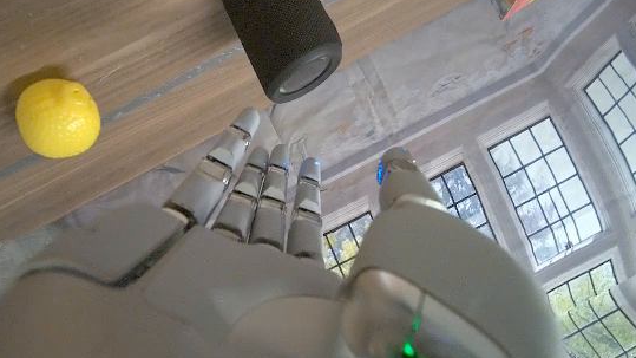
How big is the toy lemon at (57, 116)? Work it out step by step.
Actual size ≈ 6.5 cm
Edges: (57, 77), (57, 157)
Size in pixels = 157 - 77 = 80 px
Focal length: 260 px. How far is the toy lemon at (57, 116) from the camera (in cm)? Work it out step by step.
Distance = focal length · actual size / size in pixels = 260 · 6.5 / 80 = 21.1 cm
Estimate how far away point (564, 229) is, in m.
0.577
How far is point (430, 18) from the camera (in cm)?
58.5
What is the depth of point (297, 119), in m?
0.583
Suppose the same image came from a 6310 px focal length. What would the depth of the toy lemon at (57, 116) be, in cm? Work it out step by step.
Distance = focal length · actual size / size in pixels = 6310 · 6.5 / 80 = 512.7 cm
